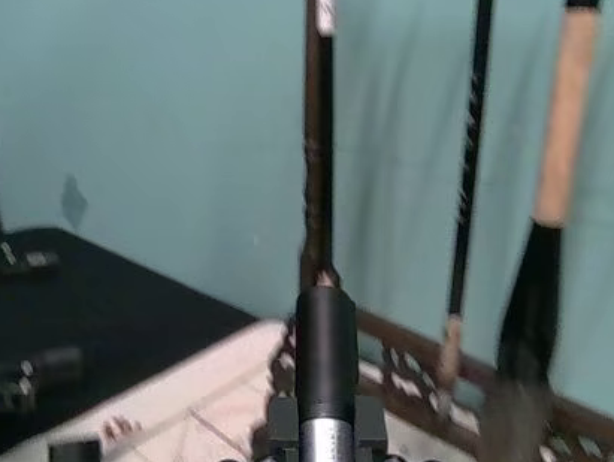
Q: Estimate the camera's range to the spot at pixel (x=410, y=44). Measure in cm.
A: I'd estimate 42.3 centimeters.
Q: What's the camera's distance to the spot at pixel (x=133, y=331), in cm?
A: It's 50.3 centimeters away.
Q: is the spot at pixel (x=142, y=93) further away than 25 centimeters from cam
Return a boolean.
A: true
